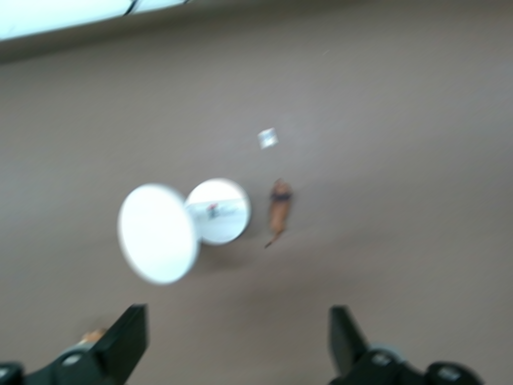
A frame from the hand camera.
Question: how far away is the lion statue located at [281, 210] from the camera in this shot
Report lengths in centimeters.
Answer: 54.6

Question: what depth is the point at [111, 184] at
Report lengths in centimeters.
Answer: 60.9

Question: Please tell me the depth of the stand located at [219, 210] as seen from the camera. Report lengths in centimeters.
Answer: 57.4

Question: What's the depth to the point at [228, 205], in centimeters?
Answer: 57.1

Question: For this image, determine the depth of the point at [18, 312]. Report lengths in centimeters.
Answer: 63.1

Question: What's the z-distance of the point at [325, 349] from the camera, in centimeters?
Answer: 59.6

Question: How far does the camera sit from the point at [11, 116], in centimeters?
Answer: 61.6

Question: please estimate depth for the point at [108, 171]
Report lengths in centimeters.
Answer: 60.8

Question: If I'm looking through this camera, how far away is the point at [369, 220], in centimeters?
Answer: 58.3

